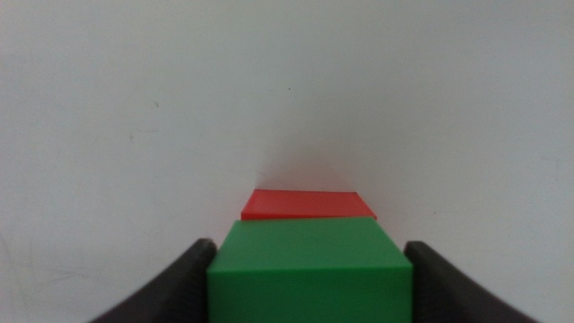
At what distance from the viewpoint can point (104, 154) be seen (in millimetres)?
195

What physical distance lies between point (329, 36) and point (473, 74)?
0.225 ft

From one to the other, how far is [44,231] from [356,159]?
0.156m

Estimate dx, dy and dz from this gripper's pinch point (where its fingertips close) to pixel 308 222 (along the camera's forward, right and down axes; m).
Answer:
(0.037, 0.001, -0.008)

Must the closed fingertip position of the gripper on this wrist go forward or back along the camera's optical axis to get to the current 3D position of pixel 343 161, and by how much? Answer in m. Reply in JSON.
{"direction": "forward", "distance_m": 0.075}

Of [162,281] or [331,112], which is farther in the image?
[331,112]

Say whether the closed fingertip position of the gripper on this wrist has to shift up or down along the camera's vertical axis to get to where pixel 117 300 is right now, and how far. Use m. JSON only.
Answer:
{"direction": "down", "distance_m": 0.038}

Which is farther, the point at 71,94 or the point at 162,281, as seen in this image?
the point at 71,94

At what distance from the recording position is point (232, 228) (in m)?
0.151

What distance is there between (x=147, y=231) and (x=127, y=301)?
12.3 centimetres

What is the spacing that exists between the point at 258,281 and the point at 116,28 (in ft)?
0.476

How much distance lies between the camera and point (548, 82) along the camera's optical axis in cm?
18.8

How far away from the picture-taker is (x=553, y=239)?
195 mm

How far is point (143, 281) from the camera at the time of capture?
0.203m

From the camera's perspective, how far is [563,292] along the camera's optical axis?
198 mm

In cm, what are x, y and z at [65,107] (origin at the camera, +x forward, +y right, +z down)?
(19.4, -10.6, -2.6)

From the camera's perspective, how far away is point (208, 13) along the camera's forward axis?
187mm

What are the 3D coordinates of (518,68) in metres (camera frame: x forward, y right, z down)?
(0.188, 0.106, -0.043)

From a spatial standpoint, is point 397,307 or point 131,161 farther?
point 131,161

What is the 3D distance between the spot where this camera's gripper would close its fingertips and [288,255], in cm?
0.8

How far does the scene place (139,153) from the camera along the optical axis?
19.5cm

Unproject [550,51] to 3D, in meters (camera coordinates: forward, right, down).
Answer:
(0.187, 0.121, -0.050)

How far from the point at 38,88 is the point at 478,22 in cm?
20.7

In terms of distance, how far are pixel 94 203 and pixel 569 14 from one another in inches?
9.42

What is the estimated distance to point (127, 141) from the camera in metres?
0.195
